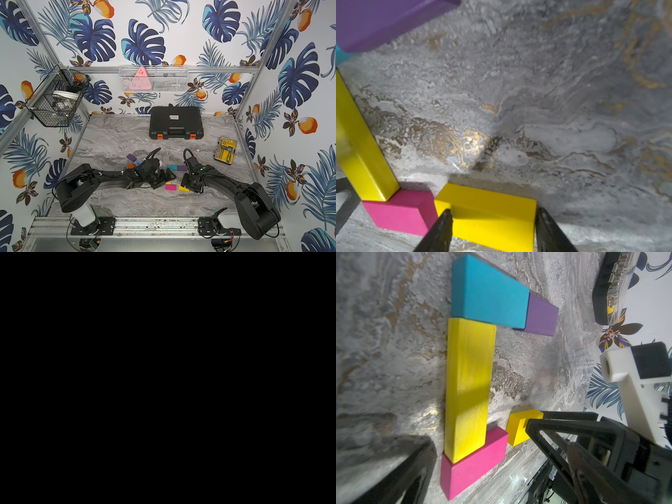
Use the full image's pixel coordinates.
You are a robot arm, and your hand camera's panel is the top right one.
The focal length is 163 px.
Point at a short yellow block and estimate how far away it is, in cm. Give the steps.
Location: (491, 220)
Opposite edges: (437, 211), (535, 230)
Apparent size = √((535 - 437)² + (230 - 211)²) = 100 px
Real size ≈ 6.2 cm
Distance from the camera = focal length · real size / apparent size = 163 · 6.2 / 100 = 10.1 cm
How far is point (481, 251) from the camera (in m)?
0.134
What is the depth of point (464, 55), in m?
0.077
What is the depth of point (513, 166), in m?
0.092
